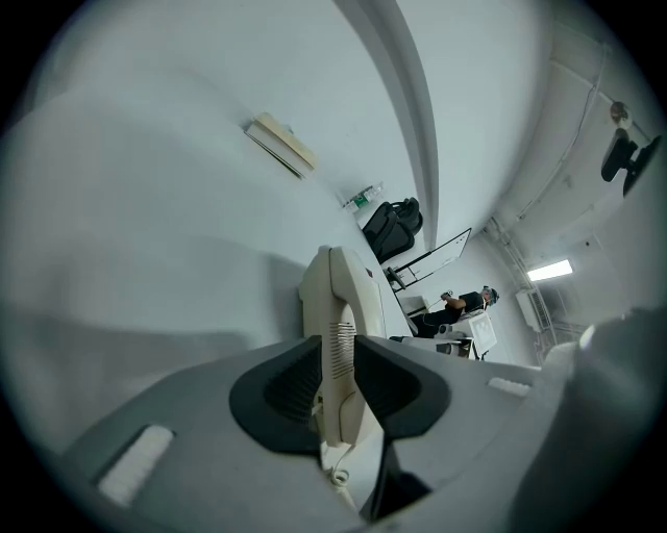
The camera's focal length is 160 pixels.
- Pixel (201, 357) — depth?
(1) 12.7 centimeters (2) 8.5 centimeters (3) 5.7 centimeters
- (2) 8.5 centimeters
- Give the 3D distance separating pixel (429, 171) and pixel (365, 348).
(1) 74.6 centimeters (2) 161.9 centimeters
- (2) 161.9 centimeters
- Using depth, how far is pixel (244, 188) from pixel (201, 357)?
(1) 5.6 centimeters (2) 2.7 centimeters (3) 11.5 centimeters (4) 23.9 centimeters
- (4) 23.9 centimeters
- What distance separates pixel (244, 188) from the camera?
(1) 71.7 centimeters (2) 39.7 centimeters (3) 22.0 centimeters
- (3) 22.0 centimeters
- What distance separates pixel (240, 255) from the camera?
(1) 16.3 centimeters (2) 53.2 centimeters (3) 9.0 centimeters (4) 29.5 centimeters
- (1) 16.3 centimeters
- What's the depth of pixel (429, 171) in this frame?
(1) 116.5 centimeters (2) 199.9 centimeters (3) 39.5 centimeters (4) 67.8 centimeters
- (1) 116.5 centimeters
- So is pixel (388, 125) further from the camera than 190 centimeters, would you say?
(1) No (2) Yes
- (1) No
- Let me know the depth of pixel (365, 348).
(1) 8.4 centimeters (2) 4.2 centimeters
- (1) 8.4 centimeters
